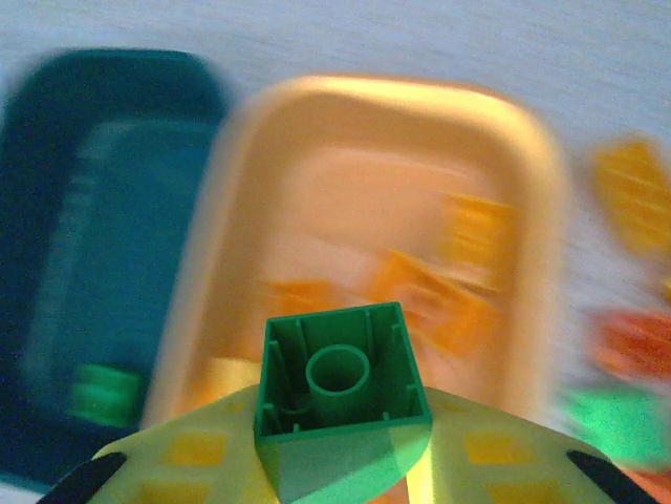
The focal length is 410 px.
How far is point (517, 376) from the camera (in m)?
0.177
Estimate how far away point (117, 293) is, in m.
0.285
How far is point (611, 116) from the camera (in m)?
0.246
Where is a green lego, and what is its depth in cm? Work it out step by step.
Location: (320, 456)
Edges: (254, 418), (425, 395)
Apparent size = sqrt((425 - 254)^2 + (418 - 395)^2) = 173 px
True size: about 3.2 cm
Distance from the camera = focal length * true size / apparent size = 410 * 3.2 / 173 = 7.6 cm
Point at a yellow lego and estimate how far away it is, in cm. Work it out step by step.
Location: (444, 314)
Edges: (376, 275), (484, 337)
Apparent size = sqrt((484 - 376)^2 + (337 - 275)^2) = 125 px
True size: about 6.7 cm
Distance from the camera = focal length * true size / apparent size = 410 * 6.7 / 125 = 22.0 cm
